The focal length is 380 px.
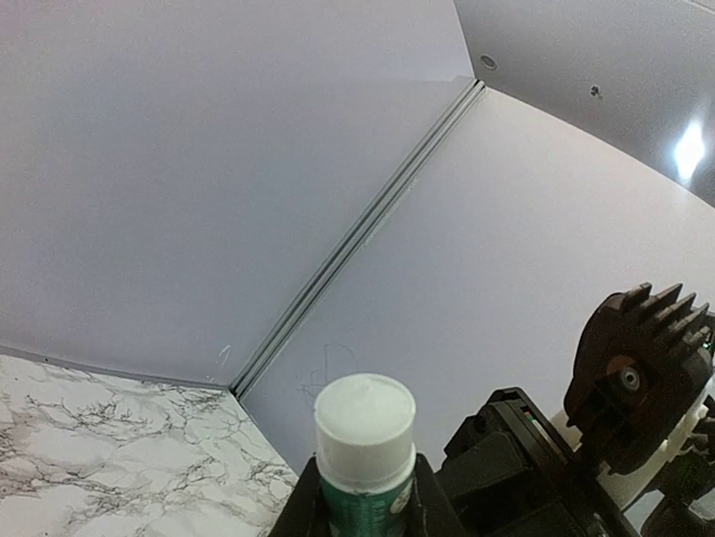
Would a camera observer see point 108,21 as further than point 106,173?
No

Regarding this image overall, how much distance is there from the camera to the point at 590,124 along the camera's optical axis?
1.91 meters

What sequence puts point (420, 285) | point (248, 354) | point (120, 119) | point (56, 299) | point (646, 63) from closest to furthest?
point (120, 119) → point (56, 299) → point (420, 285) → point (248, 354) → point (646, 63)

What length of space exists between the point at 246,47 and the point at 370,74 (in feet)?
0.85

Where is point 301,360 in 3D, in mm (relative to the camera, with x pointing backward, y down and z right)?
(-804, 184, -139)

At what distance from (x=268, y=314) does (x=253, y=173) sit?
0.32m

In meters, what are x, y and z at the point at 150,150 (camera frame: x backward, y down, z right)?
(-0.425, -0.166, -0.283)

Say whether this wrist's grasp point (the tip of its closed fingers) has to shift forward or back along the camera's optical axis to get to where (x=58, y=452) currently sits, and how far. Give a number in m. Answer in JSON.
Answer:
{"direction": "forward", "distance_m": 0.218}

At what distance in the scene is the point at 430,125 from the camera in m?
0.83

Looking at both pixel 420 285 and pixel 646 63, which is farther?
pixel 646 63

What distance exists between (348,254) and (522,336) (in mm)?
405

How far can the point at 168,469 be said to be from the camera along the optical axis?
435 mm

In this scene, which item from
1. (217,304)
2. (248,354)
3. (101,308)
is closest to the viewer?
(101,308)

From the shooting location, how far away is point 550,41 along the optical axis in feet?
5.30

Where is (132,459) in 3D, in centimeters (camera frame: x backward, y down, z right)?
(-40.1, 24.5, -31.2)

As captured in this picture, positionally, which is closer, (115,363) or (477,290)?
(115,363)

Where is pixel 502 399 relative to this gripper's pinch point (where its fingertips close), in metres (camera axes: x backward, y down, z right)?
(-0.063, 0.002, 0.061)

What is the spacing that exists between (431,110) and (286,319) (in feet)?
1.89

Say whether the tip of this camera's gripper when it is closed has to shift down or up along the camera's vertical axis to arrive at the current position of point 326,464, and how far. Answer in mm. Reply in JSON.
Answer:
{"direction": "up", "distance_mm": 18}

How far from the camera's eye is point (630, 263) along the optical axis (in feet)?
1.93

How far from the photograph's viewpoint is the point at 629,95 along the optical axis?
1.53m

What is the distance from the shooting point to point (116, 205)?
0.43 metres

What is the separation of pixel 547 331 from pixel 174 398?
2.238ft

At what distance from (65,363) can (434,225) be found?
729 millimetres

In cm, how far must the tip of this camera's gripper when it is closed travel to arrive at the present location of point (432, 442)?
61.8

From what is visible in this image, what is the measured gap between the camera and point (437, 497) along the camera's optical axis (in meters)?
0.07

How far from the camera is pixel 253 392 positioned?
0.83m
